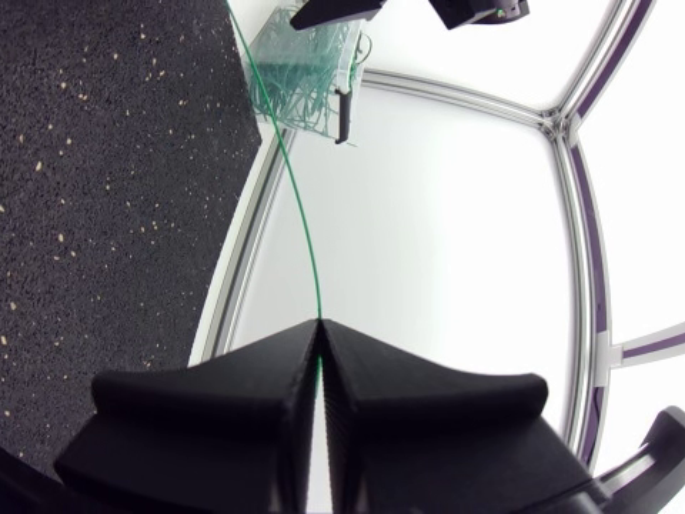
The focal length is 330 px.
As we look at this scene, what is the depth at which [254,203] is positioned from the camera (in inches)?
24.80

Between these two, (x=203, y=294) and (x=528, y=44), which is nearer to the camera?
(x=203, y=294)

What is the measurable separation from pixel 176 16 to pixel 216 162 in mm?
218

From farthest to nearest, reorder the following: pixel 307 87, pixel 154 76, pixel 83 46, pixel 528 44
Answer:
pixel 528 44
pixel 307 87
pixel 154 76
pixel 83 46

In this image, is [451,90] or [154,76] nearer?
[154,76]

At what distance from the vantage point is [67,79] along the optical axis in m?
0.137

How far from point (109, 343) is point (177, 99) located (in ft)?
0.860

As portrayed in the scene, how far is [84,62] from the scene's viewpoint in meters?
0.146

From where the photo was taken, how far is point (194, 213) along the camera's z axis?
1.272ft

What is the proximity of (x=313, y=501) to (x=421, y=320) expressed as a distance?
0.404 m

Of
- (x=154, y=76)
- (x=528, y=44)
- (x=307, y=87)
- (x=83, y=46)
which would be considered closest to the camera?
(x=83, y=46)

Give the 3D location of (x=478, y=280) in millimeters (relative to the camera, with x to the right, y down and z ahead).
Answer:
(281, 50, 627)

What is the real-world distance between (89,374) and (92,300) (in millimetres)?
73

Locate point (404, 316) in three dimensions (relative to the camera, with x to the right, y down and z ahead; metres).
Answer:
(0.118, 0.112, 0.600)

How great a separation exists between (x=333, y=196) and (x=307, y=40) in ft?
1.102

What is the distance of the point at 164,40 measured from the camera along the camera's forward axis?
22.6 centimetres

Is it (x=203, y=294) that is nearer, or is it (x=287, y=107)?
(x=203, y=294)

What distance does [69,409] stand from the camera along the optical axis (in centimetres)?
18.4

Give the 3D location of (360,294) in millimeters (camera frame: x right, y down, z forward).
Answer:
(34, 72, 613)

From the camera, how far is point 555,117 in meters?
0.736

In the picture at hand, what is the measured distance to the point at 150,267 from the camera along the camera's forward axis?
1.009 feet

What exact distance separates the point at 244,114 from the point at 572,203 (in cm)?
78.4

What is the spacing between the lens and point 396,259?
64.0cm
